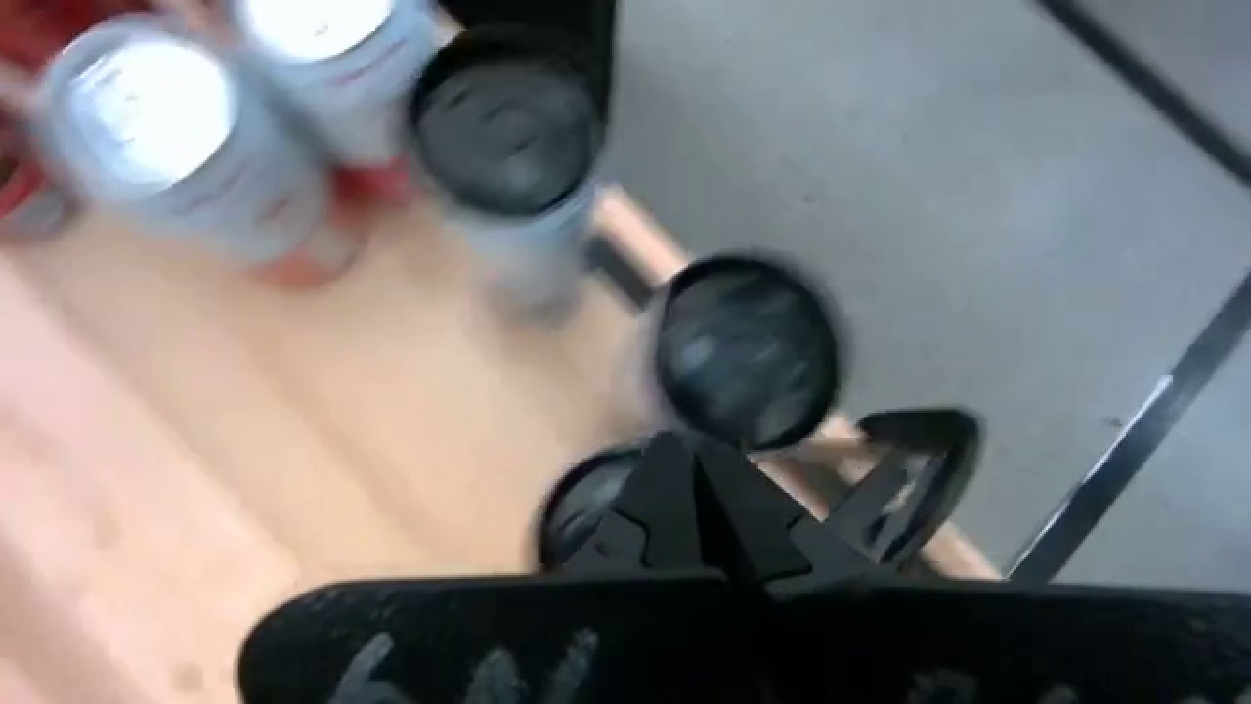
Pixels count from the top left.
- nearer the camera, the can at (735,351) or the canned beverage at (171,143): the can
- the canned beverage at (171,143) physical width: 5.9 centimeters
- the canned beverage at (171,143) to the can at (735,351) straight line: 18.2 centimeters
